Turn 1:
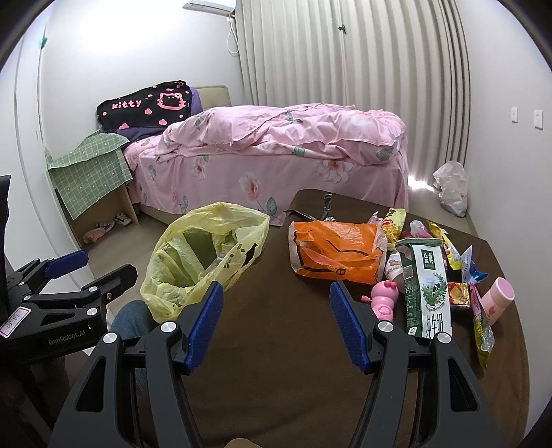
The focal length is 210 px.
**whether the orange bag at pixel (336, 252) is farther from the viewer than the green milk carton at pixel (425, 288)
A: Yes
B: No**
A

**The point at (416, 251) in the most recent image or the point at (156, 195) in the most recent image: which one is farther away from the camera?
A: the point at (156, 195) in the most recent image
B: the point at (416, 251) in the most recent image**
A

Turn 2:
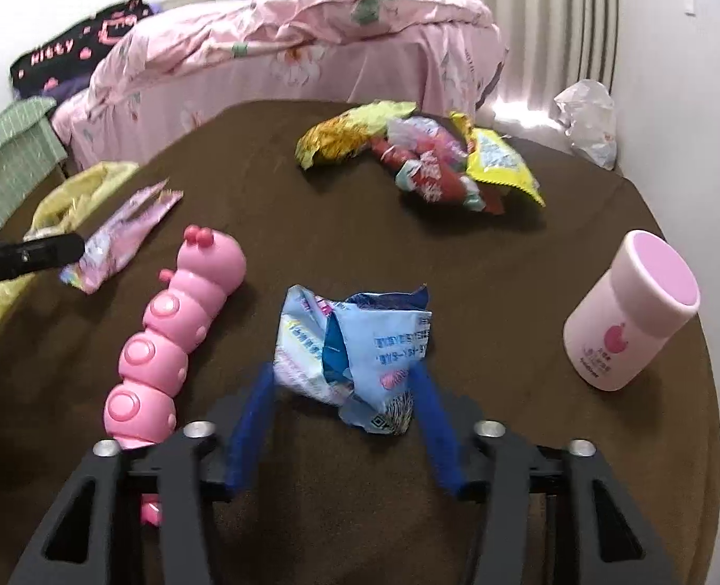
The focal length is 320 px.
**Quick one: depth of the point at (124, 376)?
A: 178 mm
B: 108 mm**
B

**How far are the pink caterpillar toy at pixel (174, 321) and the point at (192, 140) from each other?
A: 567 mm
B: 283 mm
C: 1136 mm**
B

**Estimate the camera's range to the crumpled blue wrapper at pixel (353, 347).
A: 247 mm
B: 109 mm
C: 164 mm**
B

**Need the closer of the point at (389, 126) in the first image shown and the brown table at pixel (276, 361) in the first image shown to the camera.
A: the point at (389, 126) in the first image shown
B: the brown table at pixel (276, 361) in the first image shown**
B

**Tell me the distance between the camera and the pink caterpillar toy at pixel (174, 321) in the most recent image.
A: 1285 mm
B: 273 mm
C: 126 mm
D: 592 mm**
C

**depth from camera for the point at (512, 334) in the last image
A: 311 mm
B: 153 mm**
B

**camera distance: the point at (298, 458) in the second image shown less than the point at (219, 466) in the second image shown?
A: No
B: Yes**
A

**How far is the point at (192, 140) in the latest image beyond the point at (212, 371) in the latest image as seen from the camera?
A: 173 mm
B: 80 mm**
A

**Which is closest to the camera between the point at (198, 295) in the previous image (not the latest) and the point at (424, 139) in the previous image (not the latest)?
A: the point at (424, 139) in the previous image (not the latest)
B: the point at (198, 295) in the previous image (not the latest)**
B

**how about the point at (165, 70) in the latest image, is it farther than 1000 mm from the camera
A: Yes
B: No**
B

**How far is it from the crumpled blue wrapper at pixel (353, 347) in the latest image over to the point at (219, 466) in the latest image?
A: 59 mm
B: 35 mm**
A

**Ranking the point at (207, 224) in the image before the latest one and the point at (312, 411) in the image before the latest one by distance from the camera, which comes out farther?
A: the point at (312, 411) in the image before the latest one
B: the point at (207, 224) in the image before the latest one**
B

